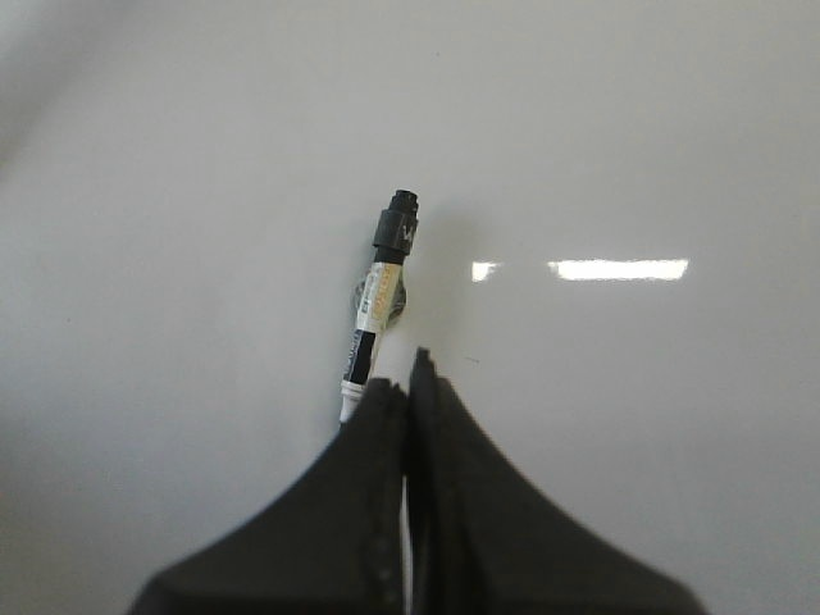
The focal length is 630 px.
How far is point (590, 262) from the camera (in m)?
0.36
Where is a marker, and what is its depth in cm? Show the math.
Position in the image: (397, 223)
Edge pixels: (341, 422), (407, 191)
Size in pixels = sqrt((407 - 341)^2 + (422 - 191)^2) = 240 px
Actual size: about 13.2 cm
Depth = focal length * actual size / size in pixels = 630 * 13.2 / 240 = 34.6 cm
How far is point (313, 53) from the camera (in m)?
0.39
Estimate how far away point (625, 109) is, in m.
0.37
